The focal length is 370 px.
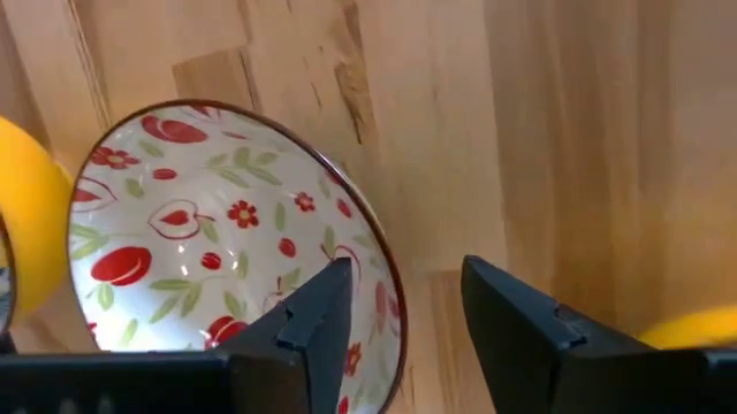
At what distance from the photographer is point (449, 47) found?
12.9 centimetres

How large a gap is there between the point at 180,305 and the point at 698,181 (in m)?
0.21

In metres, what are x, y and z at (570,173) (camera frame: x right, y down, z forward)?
(0.067, -0.012, 0.127)

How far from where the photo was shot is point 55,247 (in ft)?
0.55

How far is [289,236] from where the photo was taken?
0.16 meters

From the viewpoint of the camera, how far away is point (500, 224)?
5.44 inches

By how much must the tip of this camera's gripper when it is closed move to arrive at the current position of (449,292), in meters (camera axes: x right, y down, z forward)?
(0.019, 0.016, 0.041)

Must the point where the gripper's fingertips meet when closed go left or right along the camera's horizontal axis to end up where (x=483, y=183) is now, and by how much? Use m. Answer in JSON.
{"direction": "right", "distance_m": 0.029}

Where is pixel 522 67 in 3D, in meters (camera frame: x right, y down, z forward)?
(0.049, -0.047, 0.124)

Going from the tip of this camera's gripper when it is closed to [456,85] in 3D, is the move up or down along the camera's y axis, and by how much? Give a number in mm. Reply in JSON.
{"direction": "up", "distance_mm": 61}

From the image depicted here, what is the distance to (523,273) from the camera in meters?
0.14

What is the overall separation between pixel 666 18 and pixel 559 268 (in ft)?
0.28

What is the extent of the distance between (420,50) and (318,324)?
0.10m

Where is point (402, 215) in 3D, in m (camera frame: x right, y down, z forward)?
(0.010, 0.004, 0.148)

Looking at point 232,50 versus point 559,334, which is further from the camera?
point 232,50

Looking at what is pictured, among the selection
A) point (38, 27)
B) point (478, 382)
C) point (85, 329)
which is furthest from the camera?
point (85, 329)

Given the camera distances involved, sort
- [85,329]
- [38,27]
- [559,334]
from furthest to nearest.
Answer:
[85,329], [38,27], [559,334]

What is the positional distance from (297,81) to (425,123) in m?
0.05

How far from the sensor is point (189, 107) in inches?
5.17

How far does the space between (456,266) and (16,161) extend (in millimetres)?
188

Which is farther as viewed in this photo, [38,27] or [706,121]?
[38,27]

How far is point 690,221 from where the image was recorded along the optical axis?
12.1 cm

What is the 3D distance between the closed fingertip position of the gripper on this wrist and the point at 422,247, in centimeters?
4.0

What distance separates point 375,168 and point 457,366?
0.294 ft

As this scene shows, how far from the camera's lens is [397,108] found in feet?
0.46

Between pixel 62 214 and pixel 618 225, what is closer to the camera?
pixel 618 225

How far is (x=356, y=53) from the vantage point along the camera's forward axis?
13.8 cm
